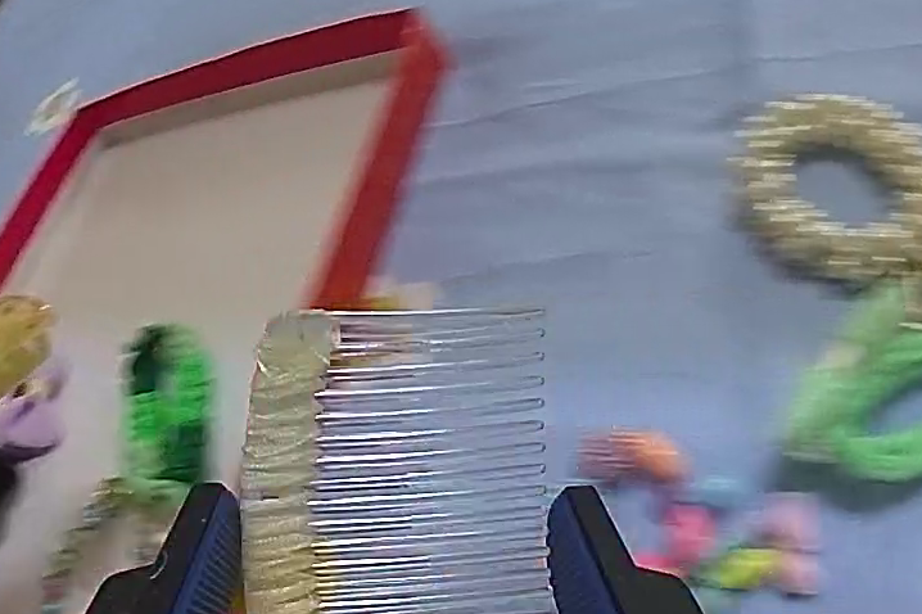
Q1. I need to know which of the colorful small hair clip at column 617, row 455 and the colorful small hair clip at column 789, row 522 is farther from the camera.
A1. The colorful small hair clip at column 617, row 455.

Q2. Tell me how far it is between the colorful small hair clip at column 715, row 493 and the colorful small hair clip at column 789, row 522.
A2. 18 millimeters.

